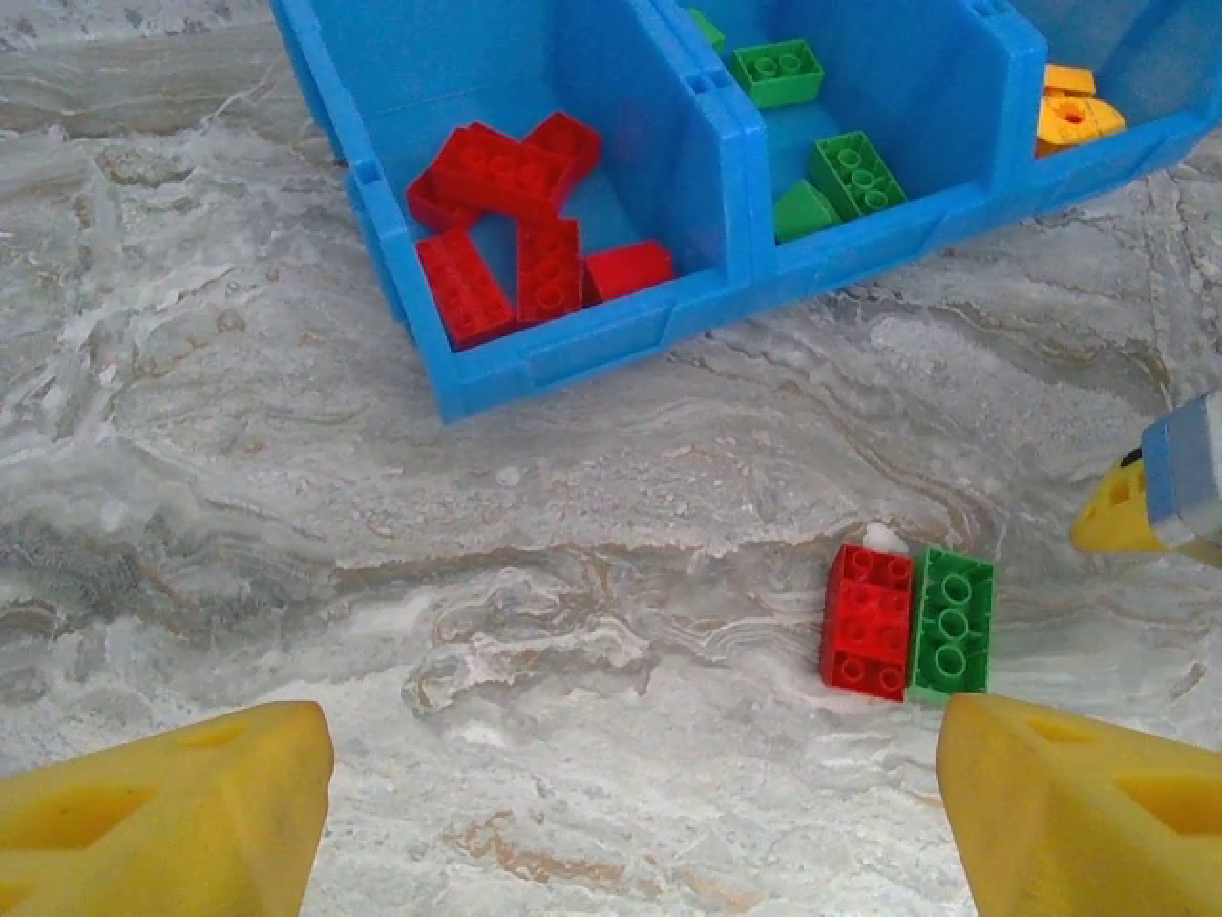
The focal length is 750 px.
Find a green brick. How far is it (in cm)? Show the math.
Location: (778, 75)
Edges: (774, 45), (783, 104)
Span in the image = √((783 − 774)² + (104 − 45)²) = 60 px
True span ≈ 3.8 cm
Distance = focal length × true span / span in the image = 750 × 3.8 / 60 = 47.5 cm
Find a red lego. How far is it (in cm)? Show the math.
Location: (548, 247)
Edges: (518, 273), (581, 273)
Span in the image = 581 − 518 = 63 px
True span ≈ 3.2 cm
Distance = focal length × true span / span in the image = 750 × 3.2 / 63 = 38.1 cm
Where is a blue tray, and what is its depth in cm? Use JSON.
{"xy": [940, 77], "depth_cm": 37.0}
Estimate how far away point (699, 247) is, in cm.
35.6
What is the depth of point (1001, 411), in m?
0.39
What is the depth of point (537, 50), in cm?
44.8
